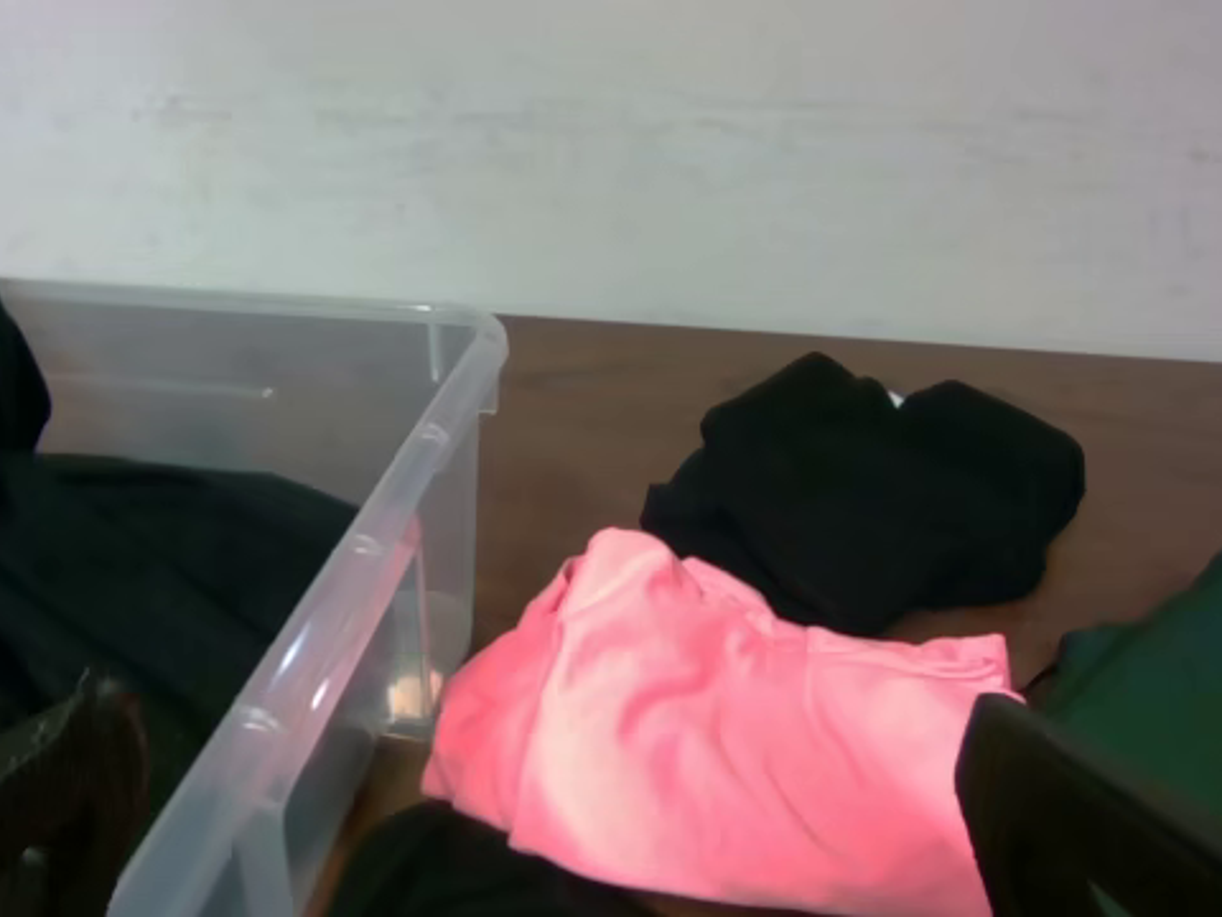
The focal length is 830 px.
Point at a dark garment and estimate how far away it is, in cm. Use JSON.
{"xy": [877, 508], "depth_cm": 34.6}
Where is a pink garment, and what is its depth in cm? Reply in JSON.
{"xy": [701, 747], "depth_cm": 23.5}
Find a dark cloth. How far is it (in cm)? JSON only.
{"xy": [1215, 691], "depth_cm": 23.8}
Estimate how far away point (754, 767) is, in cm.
23.1
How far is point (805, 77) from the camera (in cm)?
51.2
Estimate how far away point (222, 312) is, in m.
0.303
